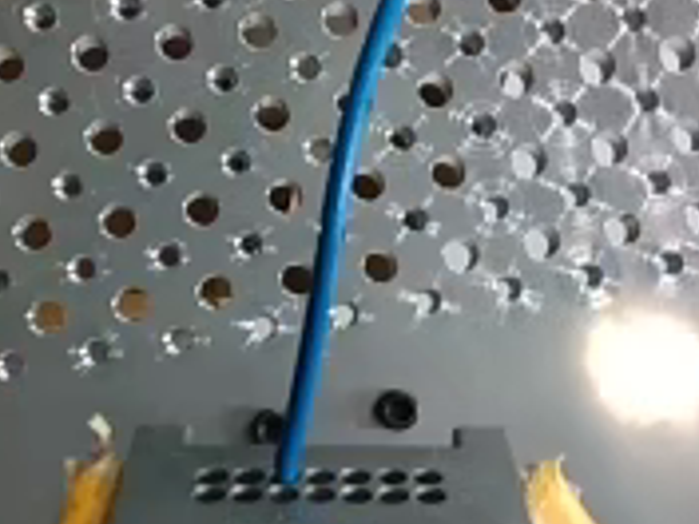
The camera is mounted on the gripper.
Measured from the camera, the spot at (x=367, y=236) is 0.286 meters away.
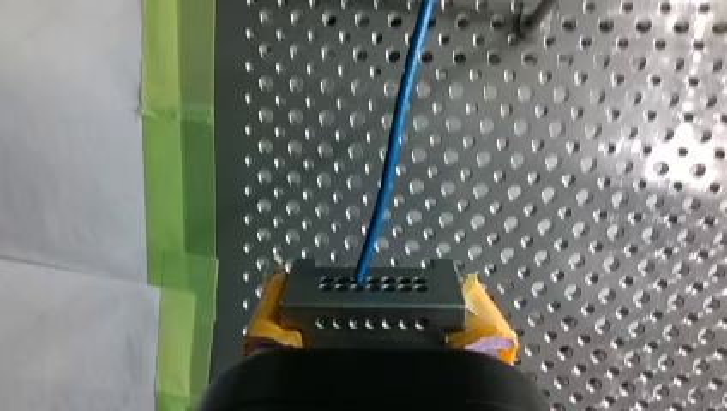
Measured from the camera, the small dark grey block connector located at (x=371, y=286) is 0.122 meters away.
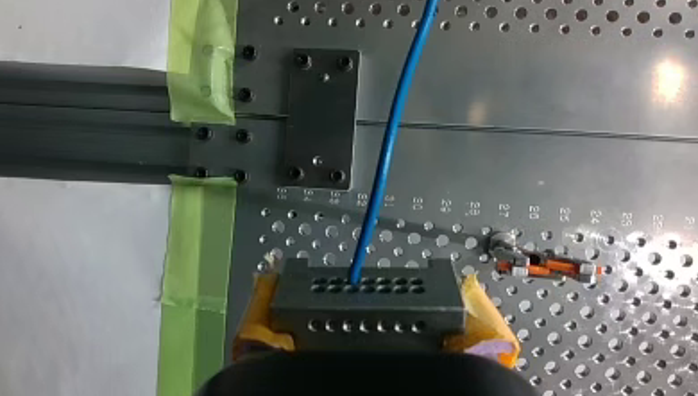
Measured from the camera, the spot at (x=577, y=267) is 0.212 meters away.
